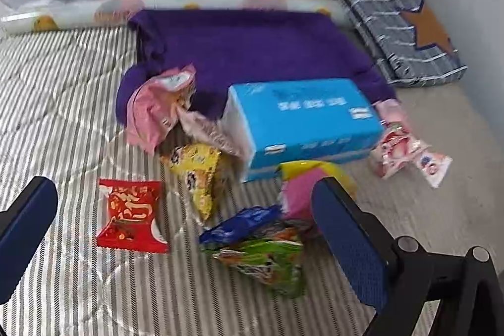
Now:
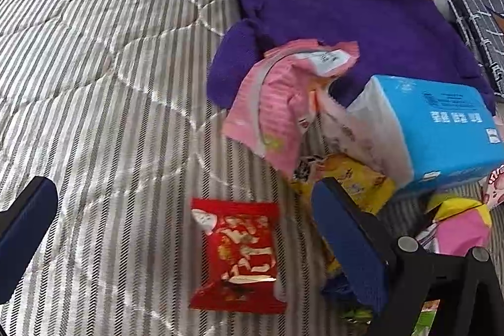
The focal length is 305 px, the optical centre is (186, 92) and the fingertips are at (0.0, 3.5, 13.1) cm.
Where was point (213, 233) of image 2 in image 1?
[109, 196]
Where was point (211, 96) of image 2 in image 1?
[118, 118]
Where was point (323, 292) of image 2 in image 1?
[200, 239]
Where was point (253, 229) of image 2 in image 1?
[136, 192]
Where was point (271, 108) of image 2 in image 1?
[138, 116]
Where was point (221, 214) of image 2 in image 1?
[116, 186]
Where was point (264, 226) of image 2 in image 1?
[144, 192]
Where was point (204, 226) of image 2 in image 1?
[105, 193]
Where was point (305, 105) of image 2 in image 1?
[165, 111]
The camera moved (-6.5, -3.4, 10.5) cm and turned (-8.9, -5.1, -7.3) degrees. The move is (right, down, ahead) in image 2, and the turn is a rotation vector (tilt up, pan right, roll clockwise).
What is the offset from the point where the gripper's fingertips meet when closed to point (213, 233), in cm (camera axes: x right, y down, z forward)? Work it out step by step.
In image 1: (109, 196)
Lens distortion: significant, but it mostly cancels in the depth
Without the rotation = (109, 196) rotated by (8.9, 5.1, 7.3) degrees = (131, 136)
Parallax in y = 136 - 233 = -97 px
Pixels from centre = 136 - 92 = 44 px
Depth = (focal length × move down - pixels from centre × move ahead) / parallax = (305 × (-3.4) - 44 × 10.5) / (-97) = (-1037 - 462) / (-97) = -1499 / (-97) = 15.5 cm
Right of the camera ≈ 1.5 cm
Down from the camera ≈ 7.8 cm
From the fingertips = (right, down, depth) - fingertips = (1.5, 7.8, 15.5) - (0.0, 3.5, 13.1) = (1.5, 4.3, 2.4) cm
Between the fingers? no
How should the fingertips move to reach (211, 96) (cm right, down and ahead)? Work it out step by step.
In image 1: (118, 118)
Lens distortion: small
Without the rotation = (118, 118) rotated by (8.9, 5.1, 7.3) degrees = (146, 64)
Parallax in x = 146 - 211 = -65 px
Pixels from centre = 146 - 186 = -40 px
Depth = (focal length × move right - pixels from centre × move ahead) / parallax = (305 × (-6.5) - (-40) × 10.5) / (-65) = (-1982.5 - (-420)) / (-65) = -1562.5 / (-65) = 24.0 cm
Right of the camera = (x - centre x) × depth / focal length = (211 - 186) × 24.0 / 305 = 2.0 cm
Down from the camera = (y - centre y) × depth / focal length = (96 - 92) × 24.0 / 305 = 0.3 cm
From the fingertips = (right, down, depth) - fingertips = (2.0, 0.3, 24.0) - (0.0, 3.5, 13.1) = (2.0, -3.2, 10.9) cm
Between the fingers? no
